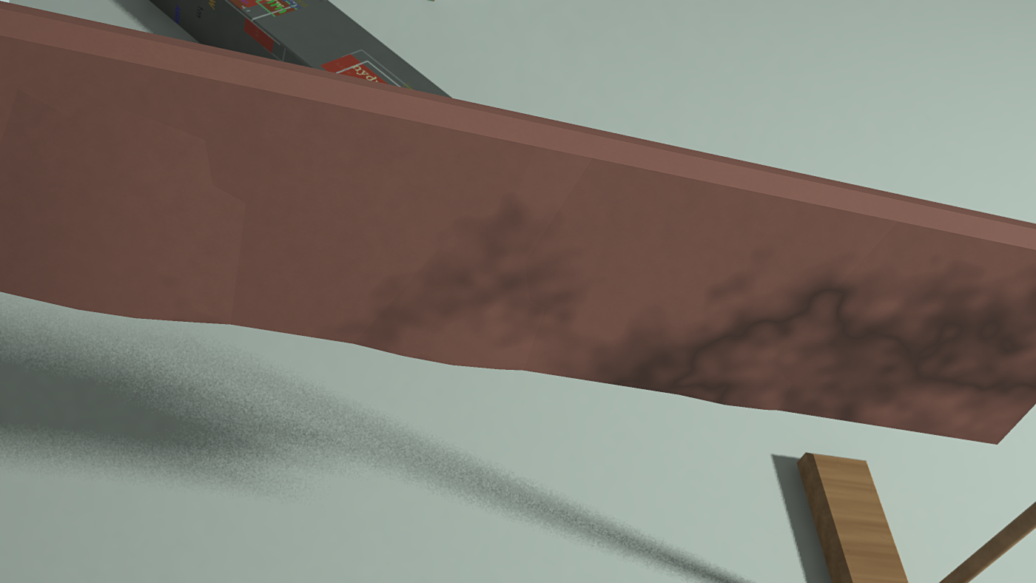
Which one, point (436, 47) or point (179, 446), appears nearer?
point (179, 446)

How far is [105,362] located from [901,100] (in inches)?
21.76

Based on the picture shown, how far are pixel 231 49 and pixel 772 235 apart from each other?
1.177ft

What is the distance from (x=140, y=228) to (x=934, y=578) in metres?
0.360

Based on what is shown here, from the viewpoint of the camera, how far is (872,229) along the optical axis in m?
0.237

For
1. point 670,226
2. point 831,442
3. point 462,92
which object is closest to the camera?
point 670,226

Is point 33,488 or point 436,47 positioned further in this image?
point 436,47

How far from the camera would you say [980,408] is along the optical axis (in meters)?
0.285

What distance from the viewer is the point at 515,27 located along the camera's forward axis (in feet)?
2.083

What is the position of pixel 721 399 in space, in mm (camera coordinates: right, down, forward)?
(52, 28, 273)

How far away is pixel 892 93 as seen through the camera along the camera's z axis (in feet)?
2.386

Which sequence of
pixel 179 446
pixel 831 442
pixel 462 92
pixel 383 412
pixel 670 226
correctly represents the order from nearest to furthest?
pixel 670 226 → pixel 179 446 → pixel 383 412 → pixel 831 442 → pixel 462 92

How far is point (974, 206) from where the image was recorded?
25.90 inches

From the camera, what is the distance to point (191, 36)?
53.4cm

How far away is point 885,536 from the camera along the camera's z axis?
433mm

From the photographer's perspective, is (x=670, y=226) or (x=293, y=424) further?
(x=293, y=424)

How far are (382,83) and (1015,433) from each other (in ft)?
1.400

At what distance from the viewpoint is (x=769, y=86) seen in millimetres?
681

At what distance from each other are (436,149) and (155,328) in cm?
23.4

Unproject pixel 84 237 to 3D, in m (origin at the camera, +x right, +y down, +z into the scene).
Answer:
(-0.089, -0.011, 0.219)

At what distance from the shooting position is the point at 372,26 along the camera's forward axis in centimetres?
59.0

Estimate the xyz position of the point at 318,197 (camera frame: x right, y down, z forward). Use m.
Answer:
(-0.041, -0.019, 0.218)

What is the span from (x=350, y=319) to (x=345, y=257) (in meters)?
0.020
